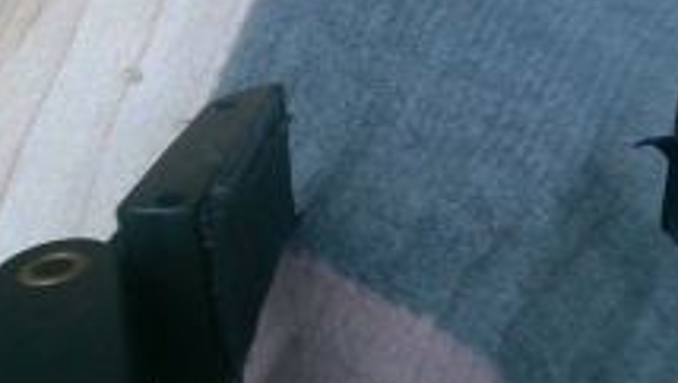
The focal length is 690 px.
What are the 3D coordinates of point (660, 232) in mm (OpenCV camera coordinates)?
(58, 8, 118)

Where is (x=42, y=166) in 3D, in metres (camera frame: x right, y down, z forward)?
(-0.059, -0.005, 0.147)

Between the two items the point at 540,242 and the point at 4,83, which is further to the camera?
the point at 4,83

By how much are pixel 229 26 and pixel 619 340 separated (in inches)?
4.01

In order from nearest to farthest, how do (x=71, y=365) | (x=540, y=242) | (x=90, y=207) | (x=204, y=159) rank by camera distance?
1. (x=71, y=365)
2. (x=204, y=159)
3. (x=540, y=242)
4. (x=90, y=207)

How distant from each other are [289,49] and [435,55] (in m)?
0.029

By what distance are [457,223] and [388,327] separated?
21mm

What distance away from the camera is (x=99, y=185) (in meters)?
0.145

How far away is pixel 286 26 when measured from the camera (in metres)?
0.138

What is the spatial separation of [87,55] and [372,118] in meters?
0.066

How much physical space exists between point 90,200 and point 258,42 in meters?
0.046

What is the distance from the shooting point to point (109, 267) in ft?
0.241

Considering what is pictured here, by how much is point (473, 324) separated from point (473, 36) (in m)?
0.053

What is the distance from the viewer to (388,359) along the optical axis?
0.120 meters

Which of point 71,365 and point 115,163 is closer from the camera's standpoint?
point 71,365

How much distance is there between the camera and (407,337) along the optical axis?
0.118 metres

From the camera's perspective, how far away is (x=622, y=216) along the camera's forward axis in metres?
0.119

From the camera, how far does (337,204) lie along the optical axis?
124 millimetres

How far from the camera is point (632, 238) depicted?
0.393 ft

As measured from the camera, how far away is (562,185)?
119 mm

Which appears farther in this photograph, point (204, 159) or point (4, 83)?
point (4, 83)

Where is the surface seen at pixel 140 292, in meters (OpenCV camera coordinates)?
(-0.020, 0.010, 0.076)

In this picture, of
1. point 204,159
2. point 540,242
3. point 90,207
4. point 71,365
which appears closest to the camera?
point 71,365
